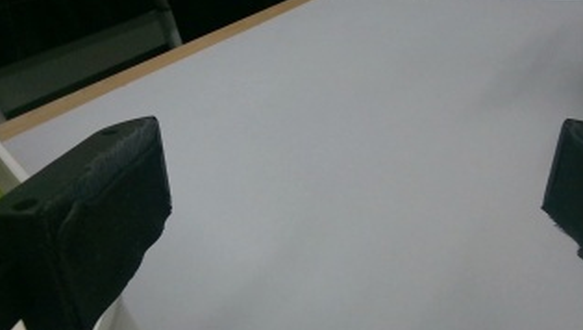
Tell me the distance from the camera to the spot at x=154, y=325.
19.8cm
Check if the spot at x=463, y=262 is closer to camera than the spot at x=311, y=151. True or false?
True
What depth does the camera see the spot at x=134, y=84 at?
44.3cm
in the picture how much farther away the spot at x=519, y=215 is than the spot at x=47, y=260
14.5cm
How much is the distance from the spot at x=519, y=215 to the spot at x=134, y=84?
39.1cm
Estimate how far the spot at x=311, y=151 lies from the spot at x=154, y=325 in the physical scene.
14.9cm
